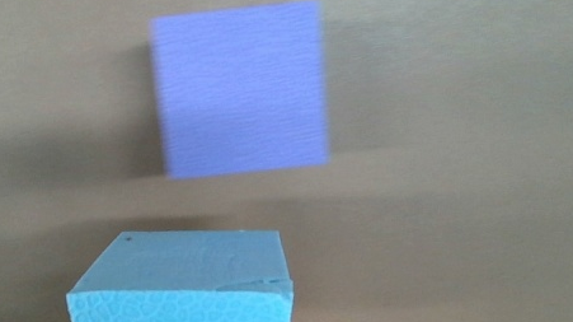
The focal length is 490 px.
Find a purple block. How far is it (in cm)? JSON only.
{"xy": [239, 70], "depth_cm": 16.6}
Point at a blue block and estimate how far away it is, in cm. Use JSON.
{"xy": [181, 315], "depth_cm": 12.9}
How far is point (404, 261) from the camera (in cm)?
24.6
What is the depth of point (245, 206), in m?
0.239
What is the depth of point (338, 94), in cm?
22.7
